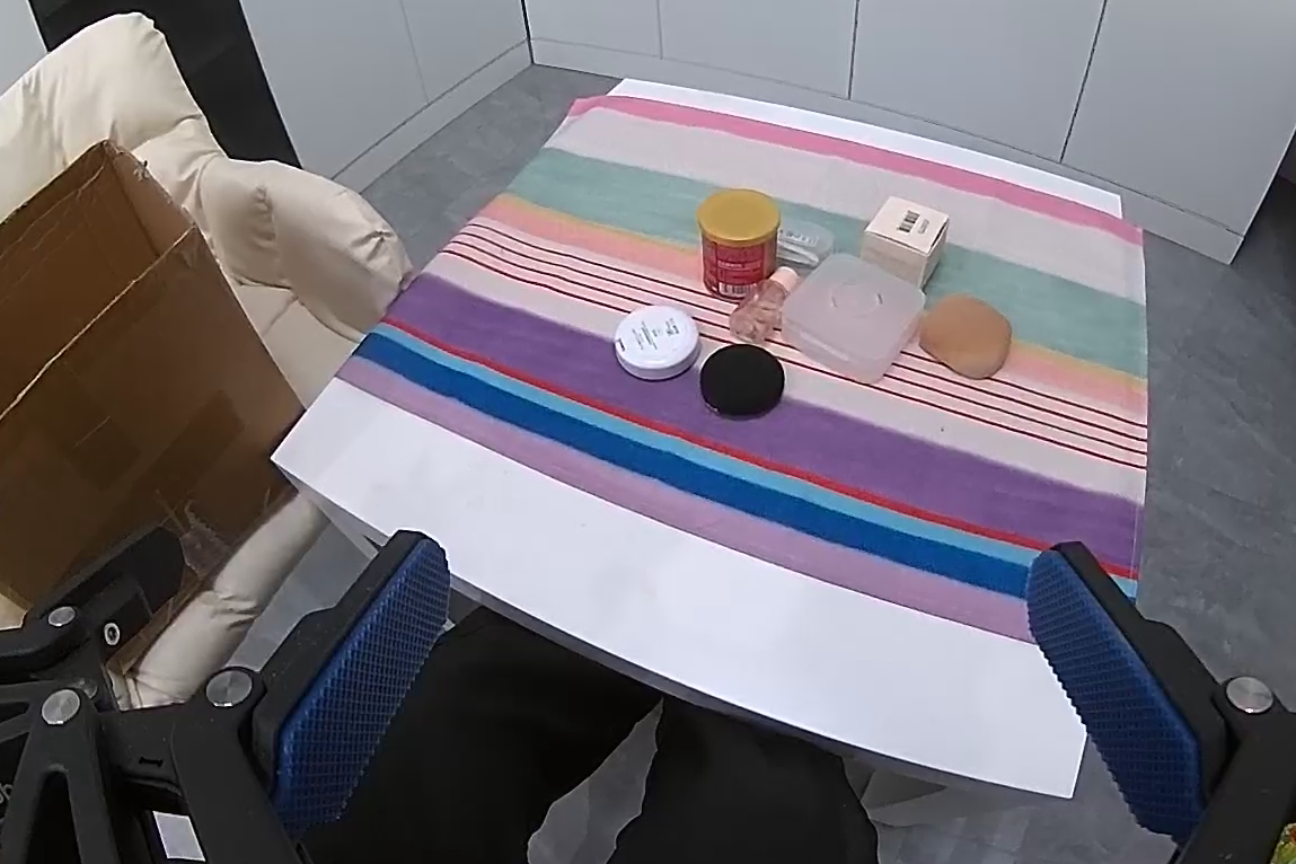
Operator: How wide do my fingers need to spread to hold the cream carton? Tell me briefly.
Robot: Roughly 5.5 centimeters.
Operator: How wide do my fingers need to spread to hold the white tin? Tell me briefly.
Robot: Roughly 5.7 centimeters.
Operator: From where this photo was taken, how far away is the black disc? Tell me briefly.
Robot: About 44.1 centimeters from the camera.
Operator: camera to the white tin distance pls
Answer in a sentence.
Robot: It's 45.5 centimeters away.
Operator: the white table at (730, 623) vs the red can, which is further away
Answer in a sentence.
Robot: I think the red can.
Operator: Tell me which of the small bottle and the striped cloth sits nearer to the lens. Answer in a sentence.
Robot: Pretty sure it's the striped cloth.
